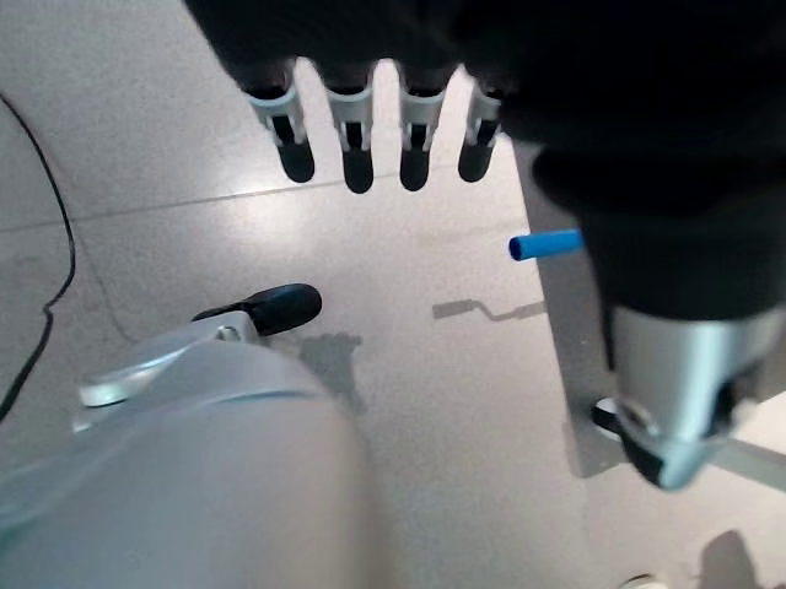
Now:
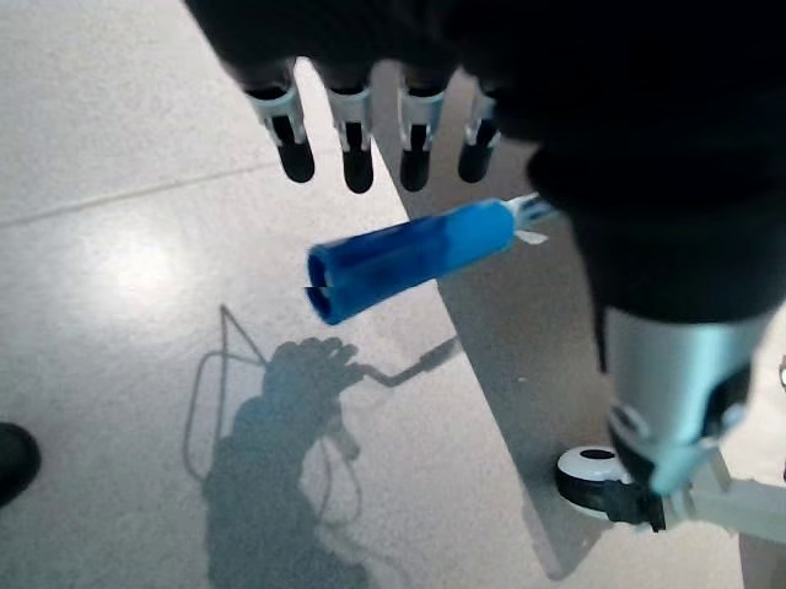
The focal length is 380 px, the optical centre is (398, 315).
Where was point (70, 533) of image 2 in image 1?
[333, 358]
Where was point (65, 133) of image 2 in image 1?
hidden
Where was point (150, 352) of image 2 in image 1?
[378, 274]
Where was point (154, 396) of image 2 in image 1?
[377, 299]
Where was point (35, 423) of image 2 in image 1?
[325, 300]
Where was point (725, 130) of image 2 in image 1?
on the gripper
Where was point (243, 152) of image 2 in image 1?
[442, 154]
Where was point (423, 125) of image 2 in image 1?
on the gripper
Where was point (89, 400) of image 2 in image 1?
[349, 294]
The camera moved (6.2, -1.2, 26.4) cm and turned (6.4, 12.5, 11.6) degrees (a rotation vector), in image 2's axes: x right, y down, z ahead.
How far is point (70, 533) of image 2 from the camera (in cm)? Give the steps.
In image 1: (333, 358)
Lens distortion: small
With the camera's turn undone = (333, 358) rotated by (-6.4, -12.5, -11.6) degrees = (257, 428)
Parallax in x = 257 - 70 = 187 px
Pixels from centre = 257 - 398 = -141 px
Depth = (focal length * move right - pixels from centre * move ahead) / parallax = (380 * 6.2 - (-141) * 26.4) / 187 = (2356 - (-3722.4)) / 187 = 6078.4 / 187 = 32.5 cm
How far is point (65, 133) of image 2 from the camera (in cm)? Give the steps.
In image 1: hidden, so can't triangulate
Estimated depth ≈ 38.2 cm
